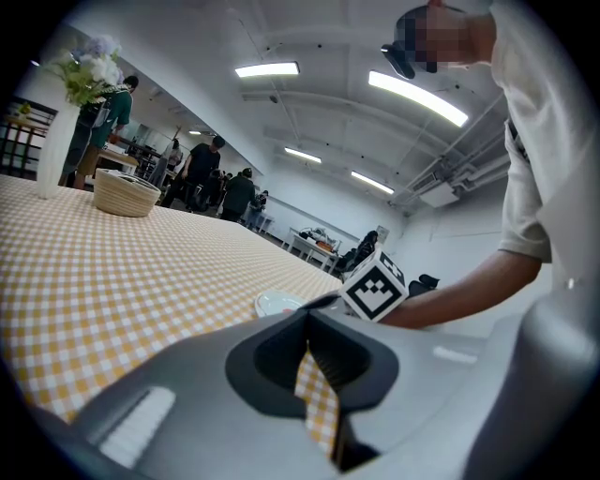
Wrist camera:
Say the depth of point (340, 183). Roughly is fine. Answer: The distance from the camera to point (340, 183) is 4.7 meters.
Would you say point (380, 221) lies more than 2.1 meters from where the camera is? (yes/no) Answer: yes
depth check: point (339, 217) vs point (195, 239), which is farther Answer: In terms of distance to the camera, between point (339, 217) and point (195, 239) the larger belongs to point (339, 217).
How long would a straight line from point (304, 217) to point (398, 251) be? Roughly is fine. Answer: In the real scene, point (304, 217) and point (398, 251) are separated by 3.4 meters, point to point.
Point (304, 217): more than 7 meters from the lens or not? (yes/no) Answer: no
Checking: how far is point (294, 108) from my camera right now? Roughly is fine. Answer: The camera sees point (294, 108) at a depth of 2.7 meters.
how far between point (195, 239) and point (340, 183)
Roughly is fine. Answer: Point (195, 239) and point (340, 183) are 5.1 meters apart.
